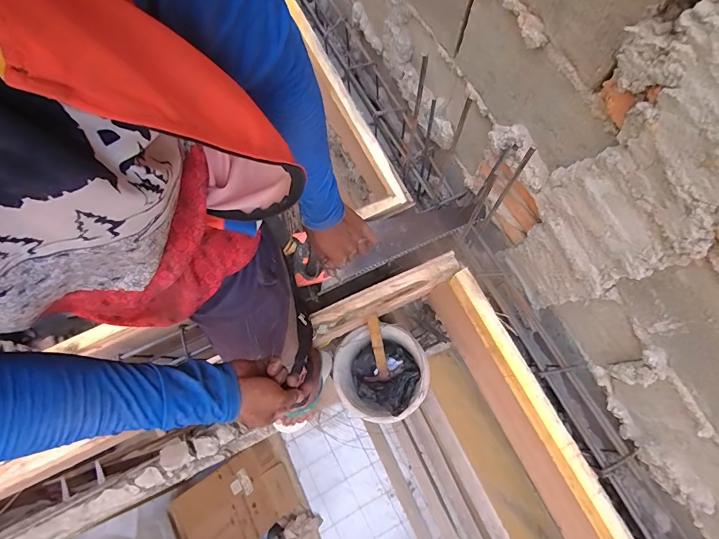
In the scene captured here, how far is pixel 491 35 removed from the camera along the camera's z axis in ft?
2.04

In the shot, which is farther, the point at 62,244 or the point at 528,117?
the point at 528,117

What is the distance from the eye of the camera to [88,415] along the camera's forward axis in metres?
0.36

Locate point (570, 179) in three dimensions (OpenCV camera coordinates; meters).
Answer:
(0.309, -0.132, 0.574)

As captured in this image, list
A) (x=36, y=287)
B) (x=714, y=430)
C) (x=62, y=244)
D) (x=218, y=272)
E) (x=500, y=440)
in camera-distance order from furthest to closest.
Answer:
(x=500, y=440)
(x=714, y=430)
(x=218, y=272)
(x=36, y=287)
(x=62, y=244)

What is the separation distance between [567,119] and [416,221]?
0.36 meters

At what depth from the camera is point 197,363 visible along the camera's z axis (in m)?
0.45

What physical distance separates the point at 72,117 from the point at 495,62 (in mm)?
634

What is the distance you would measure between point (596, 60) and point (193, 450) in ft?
4.19

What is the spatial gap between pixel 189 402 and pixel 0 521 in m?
1.97

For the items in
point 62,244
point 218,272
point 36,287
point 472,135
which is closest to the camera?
point 62,244

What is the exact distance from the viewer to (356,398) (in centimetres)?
107.7

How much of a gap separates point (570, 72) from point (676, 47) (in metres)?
0.16

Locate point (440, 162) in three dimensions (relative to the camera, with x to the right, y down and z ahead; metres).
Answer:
(0.199, -0.262, 0.962)

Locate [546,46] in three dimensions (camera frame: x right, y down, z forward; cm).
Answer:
(25.2, -30.0, 52.8)

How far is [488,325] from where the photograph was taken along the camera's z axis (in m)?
0.80

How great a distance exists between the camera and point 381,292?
818mm

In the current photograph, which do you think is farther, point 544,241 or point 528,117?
point 544,241

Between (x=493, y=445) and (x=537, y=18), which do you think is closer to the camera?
(x=537, y=18)

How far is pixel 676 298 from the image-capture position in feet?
1.74

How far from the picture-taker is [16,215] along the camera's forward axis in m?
0.19

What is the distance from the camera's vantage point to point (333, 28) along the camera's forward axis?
1.11 m

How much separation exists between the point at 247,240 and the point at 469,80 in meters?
0.53
